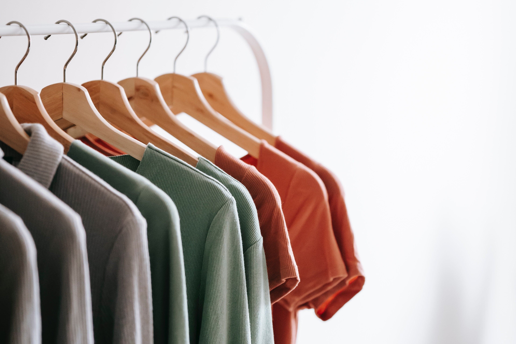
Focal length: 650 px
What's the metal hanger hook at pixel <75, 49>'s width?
approximately 4.7 centimetres
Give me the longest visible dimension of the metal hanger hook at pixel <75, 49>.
approximately 8.6 centimetres
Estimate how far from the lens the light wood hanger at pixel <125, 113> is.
approximately 95.3 centimetres
